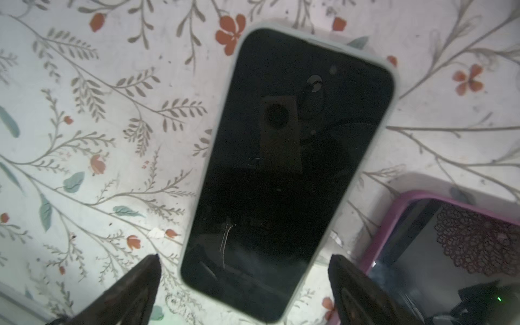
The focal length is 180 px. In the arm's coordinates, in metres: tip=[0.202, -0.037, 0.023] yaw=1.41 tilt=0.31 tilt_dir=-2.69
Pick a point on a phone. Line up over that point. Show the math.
Phone: at (311, 93)
Where the gripper would land: (246, 251)
Offset right in the picture: about 0.030 m
Offset up in the picture: about 0.080 m
Picture right, in the arm's axes = (cos(yaw), sin(yaw)) = (cos(1.41), sin(1.41)) = (0.160, 0.987)
Picture up, in the arm's axes = (-sin(yaw), cos(yaw)) = (-0.987, 0.160)
Move = offset right * picture right + offset up * picture up = 0.030 * (0.160, 0.987) + 0.080 * (-0.987, 0.160) = (-0.074, 0.042) m
New position = tip + move = (0.202, -0.037) + (-0.074, 0.042) = (0.128, 0.005) m
Distance to move = sqrt((-0.074)^2 + 0.042^2) = 0.085 m
Lined up before moving (within 0.02 m)? 0.085 >= 0.02, so no
